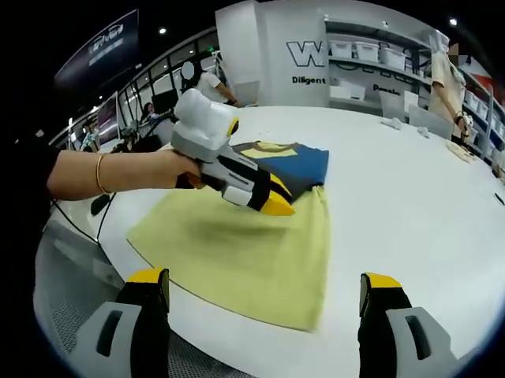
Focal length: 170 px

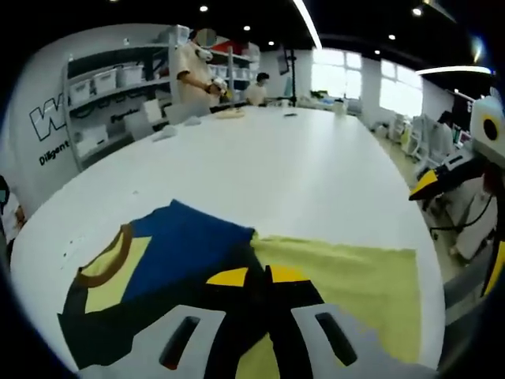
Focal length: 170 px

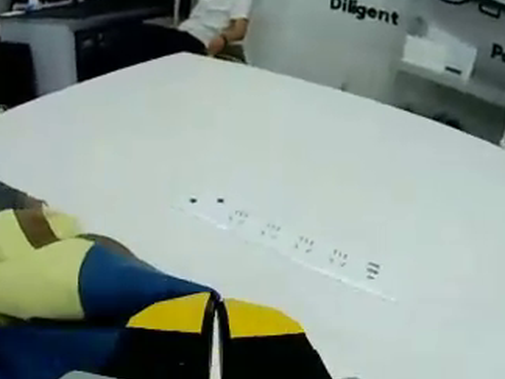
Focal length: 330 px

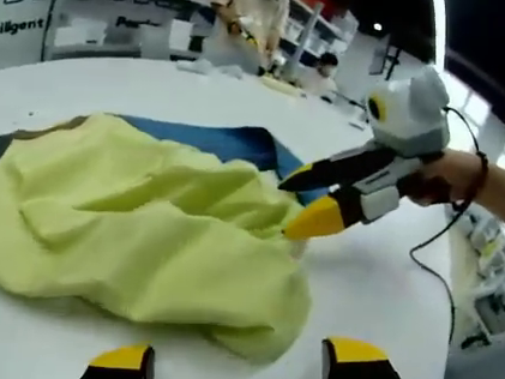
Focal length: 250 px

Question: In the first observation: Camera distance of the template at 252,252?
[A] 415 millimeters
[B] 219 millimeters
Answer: [B]

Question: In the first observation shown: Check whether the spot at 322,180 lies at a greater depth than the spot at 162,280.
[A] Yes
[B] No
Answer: [A]

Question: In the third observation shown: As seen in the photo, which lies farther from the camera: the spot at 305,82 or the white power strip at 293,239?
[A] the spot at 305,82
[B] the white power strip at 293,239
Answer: [A]

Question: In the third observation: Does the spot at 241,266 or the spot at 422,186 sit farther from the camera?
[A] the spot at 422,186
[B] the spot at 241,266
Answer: [A]

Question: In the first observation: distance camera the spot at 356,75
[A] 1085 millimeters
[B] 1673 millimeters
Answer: [B]

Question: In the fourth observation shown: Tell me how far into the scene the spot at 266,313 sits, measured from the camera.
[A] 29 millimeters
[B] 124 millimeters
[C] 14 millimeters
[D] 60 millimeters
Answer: [B]

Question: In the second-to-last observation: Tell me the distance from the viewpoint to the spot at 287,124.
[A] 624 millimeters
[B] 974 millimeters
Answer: [A]

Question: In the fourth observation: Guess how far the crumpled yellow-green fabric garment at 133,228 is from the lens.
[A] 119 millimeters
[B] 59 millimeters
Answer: [A]

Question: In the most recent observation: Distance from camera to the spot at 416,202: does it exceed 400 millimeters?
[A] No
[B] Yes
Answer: [A]

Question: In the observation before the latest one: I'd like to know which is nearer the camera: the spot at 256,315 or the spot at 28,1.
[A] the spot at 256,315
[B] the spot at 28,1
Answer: [A]

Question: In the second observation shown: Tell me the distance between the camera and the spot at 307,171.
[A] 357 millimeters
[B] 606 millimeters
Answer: [A]

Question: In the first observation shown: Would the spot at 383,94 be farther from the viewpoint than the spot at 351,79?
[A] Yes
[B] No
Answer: [B]

